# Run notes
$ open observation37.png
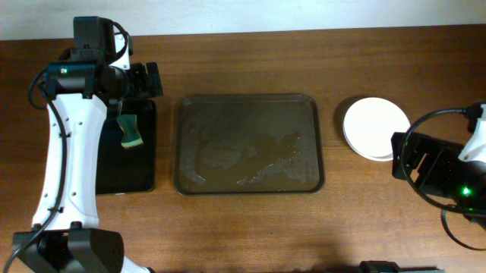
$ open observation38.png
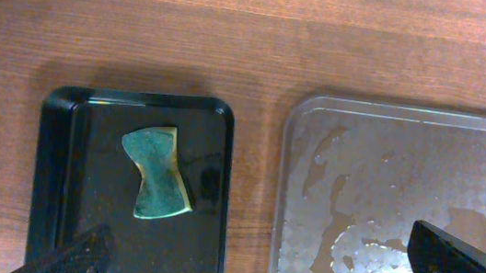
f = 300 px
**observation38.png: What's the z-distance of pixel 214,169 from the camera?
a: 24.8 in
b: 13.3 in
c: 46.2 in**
b

